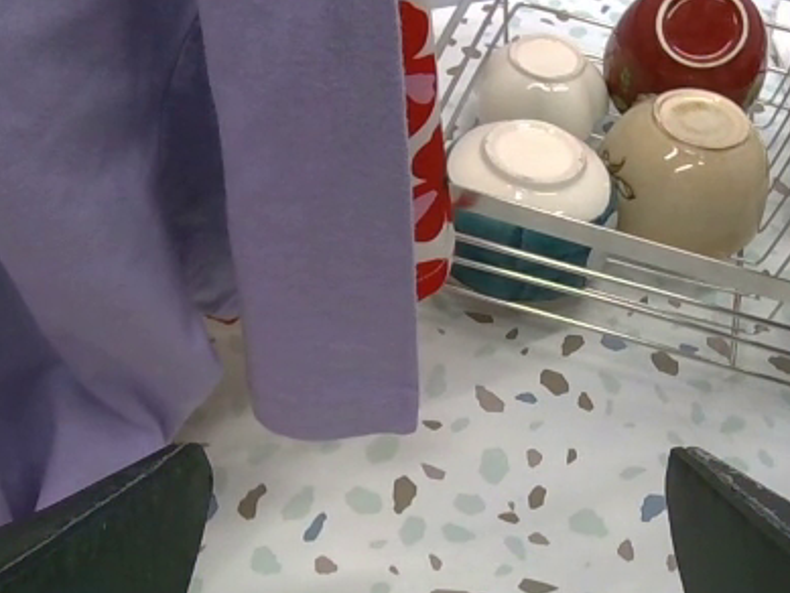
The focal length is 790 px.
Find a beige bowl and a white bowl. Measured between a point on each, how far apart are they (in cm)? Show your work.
Beige bowl: at (685, 155), depth: about 45.7 cm
White bowl: at (537, 78), depth: about 52.5 cm
Difference in the image plane: about 10.5 cm
Depth difference = 52.5 - 45.7 = 6.8 cm
Total distance = sqrt(difference in the image plane^2 + depth difference^2) = sqrt(10.5^2 + 6.8^2) = 12.5 cm
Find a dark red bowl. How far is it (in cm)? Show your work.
Pixel: (695, 33)
Opposite edges: (609, 44), (766, 41)
Apparent size = sqrt((766 - 609)^2 + (44 - 41)^2) = 157 px
Physical size: about 10.3 cm
Depth = focal length * physical size / apparent size = 790 * 10.3 / 157 = 51.8 cm
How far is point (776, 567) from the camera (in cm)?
9.6
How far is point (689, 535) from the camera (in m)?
0.134
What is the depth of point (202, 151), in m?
0.239
